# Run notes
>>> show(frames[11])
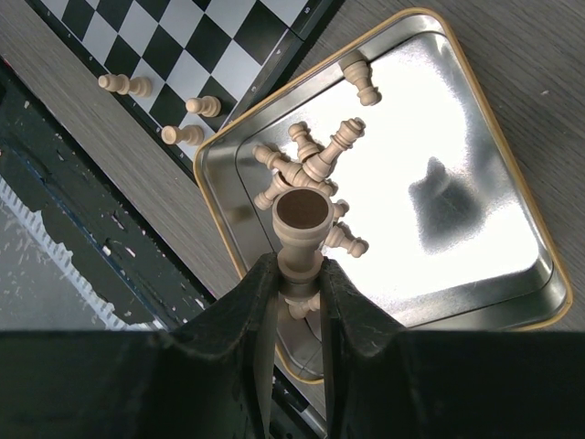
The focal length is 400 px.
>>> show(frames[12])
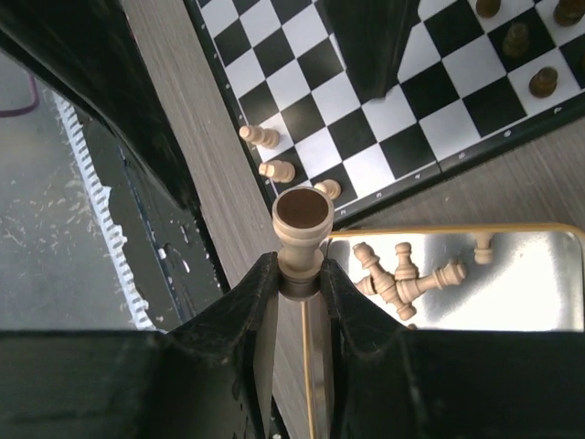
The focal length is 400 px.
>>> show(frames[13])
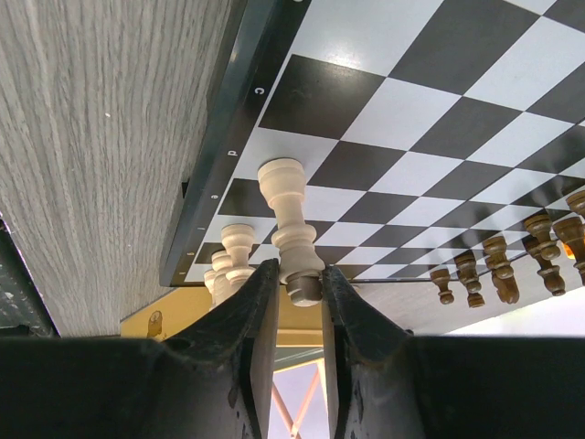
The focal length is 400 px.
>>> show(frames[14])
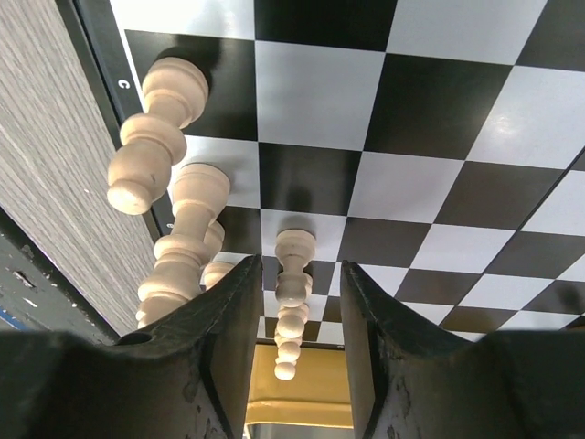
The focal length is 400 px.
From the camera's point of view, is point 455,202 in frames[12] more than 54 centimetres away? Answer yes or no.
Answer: No.
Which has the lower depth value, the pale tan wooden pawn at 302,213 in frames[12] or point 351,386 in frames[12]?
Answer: Point 351,386 in frames[12].
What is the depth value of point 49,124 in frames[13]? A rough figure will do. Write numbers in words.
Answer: Fourteen centimetres.
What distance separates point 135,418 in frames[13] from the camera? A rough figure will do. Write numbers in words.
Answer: Three centimetres.
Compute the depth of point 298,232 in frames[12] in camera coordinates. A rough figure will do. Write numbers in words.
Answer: Eleven centimetres.
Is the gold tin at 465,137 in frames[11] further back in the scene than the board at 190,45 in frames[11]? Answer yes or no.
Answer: No.
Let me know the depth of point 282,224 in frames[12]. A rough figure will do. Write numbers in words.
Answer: Eleven centimetres.
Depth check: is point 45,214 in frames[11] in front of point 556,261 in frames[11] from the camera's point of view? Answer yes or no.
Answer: No.
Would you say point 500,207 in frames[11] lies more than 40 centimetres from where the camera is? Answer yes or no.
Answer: No.
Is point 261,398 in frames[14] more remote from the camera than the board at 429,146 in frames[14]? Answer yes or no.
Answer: Yes.
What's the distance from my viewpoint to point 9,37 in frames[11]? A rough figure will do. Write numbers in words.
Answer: Forty-two centimetres.
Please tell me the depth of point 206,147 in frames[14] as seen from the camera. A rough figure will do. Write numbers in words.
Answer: Twelve centimetres.
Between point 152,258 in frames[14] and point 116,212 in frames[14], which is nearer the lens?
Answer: Point 116,212 in frames[14].
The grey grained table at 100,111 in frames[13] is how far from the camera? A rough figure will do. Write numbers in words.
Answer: Fourteen centimetres.
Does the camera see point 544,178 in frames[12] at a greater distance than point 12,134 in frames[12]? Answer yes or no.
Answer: No.
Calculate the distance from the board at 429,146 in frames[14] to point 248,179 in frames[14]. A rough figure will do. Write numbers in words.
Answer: Six centimetres.
